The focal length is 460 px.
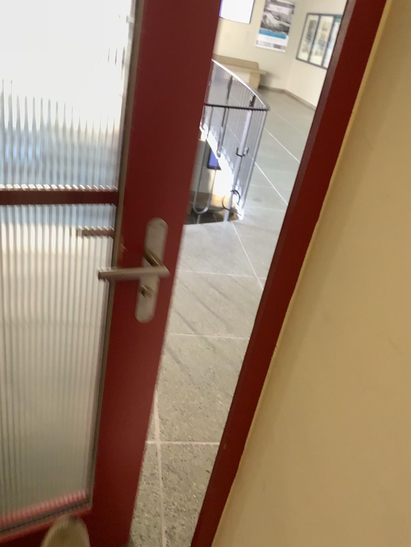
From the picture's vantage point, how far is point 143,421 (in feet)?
3.59

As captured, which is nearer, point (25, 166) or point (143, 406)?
point (25, 166)

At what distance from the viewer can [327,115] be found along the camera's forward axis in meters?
0.41

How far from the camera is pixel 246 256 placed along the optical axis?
3.26m

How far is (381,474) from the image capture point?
0.32 m

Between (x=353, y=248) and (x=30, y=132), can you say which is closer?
(x=353, y=248)

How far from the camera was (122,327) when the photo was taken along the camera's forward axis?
3.11ft

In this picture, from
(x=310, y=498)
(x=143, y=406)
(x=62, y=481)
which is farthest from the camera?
(x=62, y=481)

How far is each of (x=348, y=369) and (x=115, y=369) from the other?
722 millimetres

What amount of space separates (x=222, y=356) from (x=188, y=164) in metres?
1.58

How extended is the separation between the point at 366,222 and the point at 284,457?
272 mm

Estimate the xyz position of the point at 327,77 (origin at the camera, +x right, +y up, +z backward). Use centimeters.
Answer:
(12, 19, -44)

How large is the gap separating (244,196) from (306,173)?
3.45m

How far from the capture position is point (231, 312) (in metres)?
2.60

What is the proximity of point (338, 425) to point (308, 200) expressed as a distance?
0.21m

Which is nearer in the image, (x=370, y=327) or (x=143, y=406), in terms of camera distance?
(x=370, y=327)

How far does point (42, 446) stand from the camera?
1609 mm

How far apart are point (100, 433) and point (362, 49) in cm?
96

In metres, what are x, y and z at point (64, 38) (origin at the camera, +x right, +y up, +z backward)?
(-0.21, 0.34, -0.67)

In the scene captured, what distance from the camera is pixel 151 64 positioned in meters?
0.69

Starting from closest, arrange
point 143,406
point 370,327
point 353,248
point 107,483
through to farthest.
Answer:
1. point 370,327
2. point 353,248
3. point 143,406
4. point 107,483

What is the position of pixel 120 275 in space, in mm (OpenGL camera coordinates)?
(-167, -7, -884)

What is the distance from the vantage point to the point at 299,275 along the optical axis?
49cm
